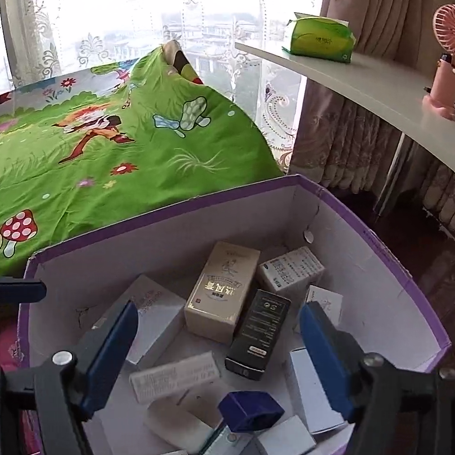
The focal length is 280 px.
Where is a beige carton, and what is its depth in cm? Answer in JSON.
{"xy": [214, 305], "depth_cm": 25.9}
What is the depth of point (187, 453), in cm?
18.0
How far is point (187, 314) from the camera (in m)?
0.262
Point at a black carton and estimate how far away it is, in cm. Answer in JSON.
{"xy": [251, 348], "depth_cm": 24.0}
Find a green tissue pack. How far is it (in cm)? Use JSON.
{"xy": [311, 36], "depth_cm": 42.3}
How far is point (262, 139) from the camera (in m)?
0.340
